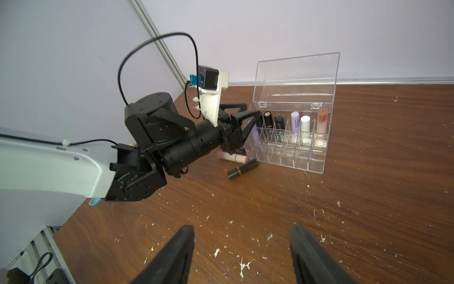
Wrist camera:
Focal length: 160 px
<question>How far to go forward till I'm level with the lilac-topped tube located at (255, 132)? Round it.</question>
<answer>29 centimetres</answer>
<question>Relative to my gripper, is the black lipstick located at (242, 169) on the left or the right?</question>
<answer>Right</answer>
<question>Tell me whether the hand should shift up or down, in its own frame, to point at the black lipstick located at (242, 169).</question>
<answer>Down</answer>
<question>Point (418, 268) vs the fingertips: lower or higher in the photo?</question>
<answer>Lower</answer>
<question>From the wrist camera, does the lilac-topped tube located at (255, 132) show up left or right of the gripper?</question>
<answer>Right</answer>
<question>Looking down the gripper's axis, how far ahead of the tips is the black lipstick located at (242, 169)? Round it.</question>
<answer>26 centimetres</answer>
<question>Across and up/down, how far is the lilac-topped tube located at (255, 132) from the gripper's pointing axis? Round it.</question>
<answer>Right 5 centimetres, down 6 centimetres</answer>
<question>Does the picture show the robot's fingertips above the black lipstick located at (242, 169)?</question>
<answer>No</answer>
